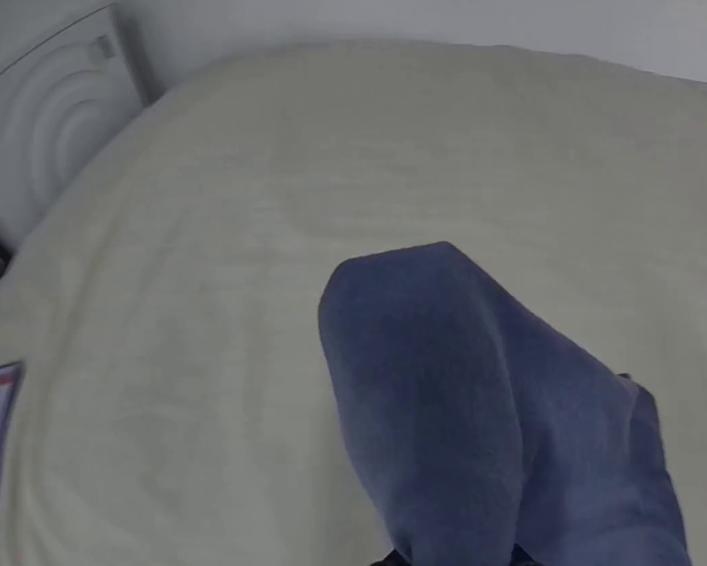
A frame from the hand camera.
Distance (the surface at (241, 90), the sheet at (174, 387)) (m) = 0.636
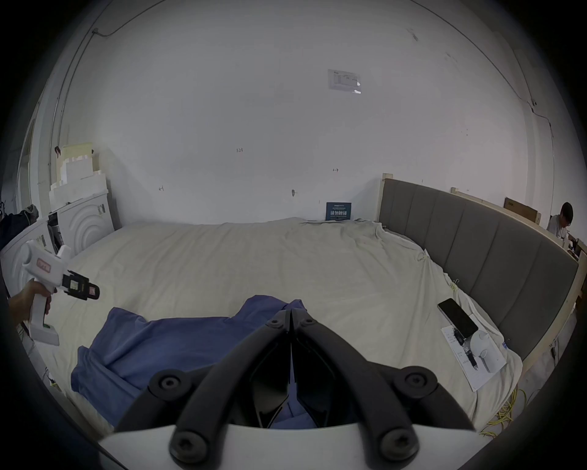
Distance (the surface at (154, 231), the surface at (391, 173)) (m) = 1.667
